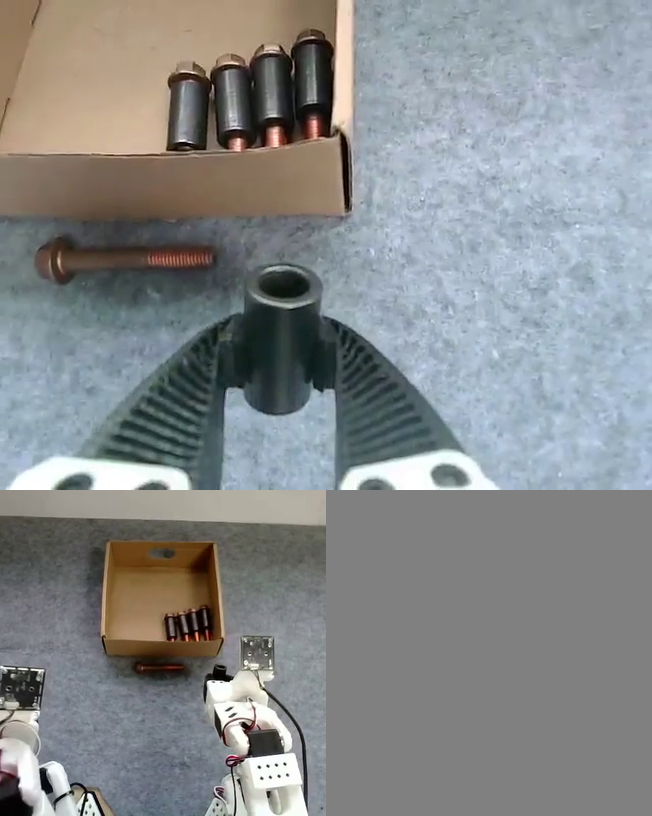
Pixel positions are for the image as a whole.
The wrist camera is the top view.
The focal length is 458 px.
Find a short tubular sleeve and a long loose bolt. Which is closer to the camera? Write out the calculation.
Short tubular sleeve: pixel (281, 338), depth ≈ 10.8 cm
Long loose bolt: pixel (123, 258), depth ≈ 20.3 cm
Comparison: 10.8 < 20.3
Answer: short tubular sleeve
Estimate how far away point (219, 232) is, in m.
0.220
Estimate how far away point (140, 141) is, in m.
0.221
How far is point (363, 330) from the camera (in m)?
0.197
